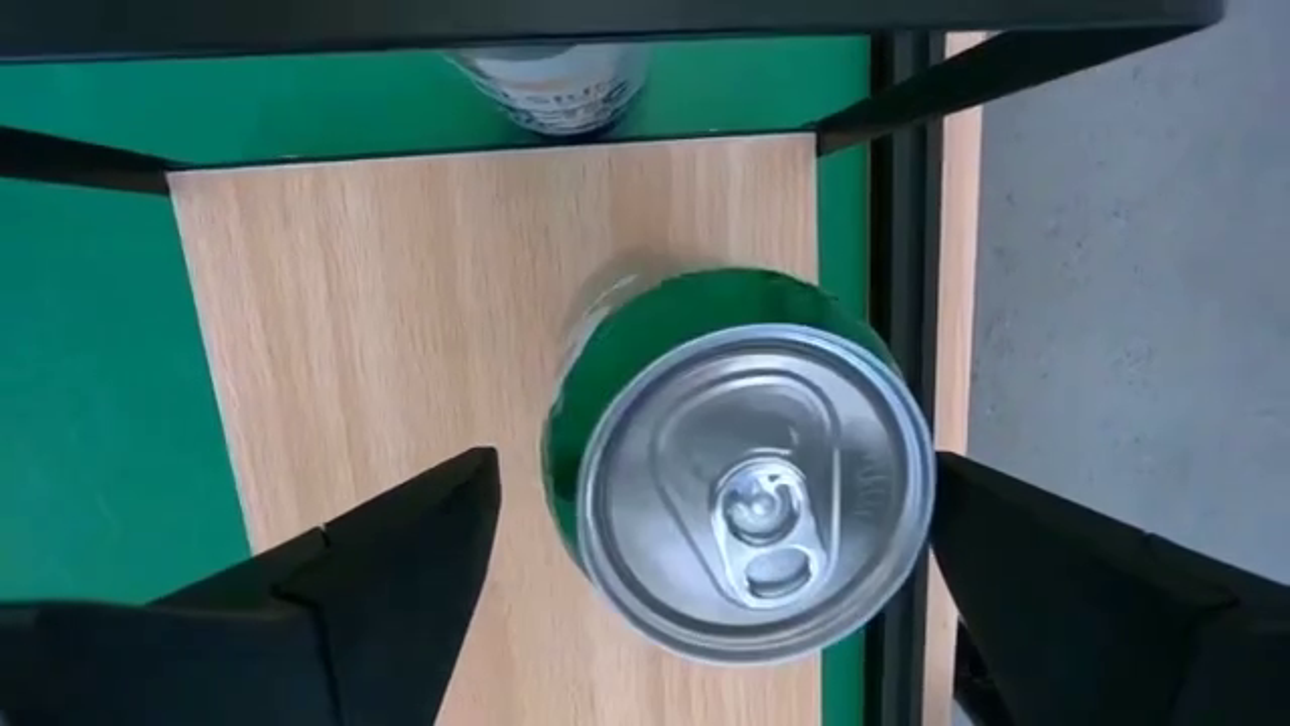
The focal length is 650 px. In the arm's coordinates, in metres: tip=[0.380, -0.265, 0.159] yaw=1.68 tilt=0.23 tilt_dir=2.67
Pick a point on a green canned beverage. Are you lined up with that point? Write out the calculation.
Green canned beverage: pixel (736, 485)
Going straight down, the gripper lands at: (716, 474)
Error right in the picture: about -0.001 m
Error up in the picture: about 0.006 m
Picture right, in the arm's axes = (cos(yaw), sin(yaw)) = (cos(1.68), sin(1.68)) = (-0.109, 0.994)
Picture up, in the arm's axes = (-sin(yaw), cos(yaw)) = (-0.994, -0.109)
Move = error right * picture right + error up * picture up = -0.001 * (-0.109, 0.994) + 0.006 * (-0.994, -0.109) = (-0.006, -0.002) m
Target = tip + move = (0.380, -0.265) + (-0.006, -0.002) = (0.374, -0.267) m
Length of the move = sqrt((-0.006)^2 + (-0.002)^2) = 0.006 m
Lined up (within 0.02 m)? 0.006 < 0.02, so yes
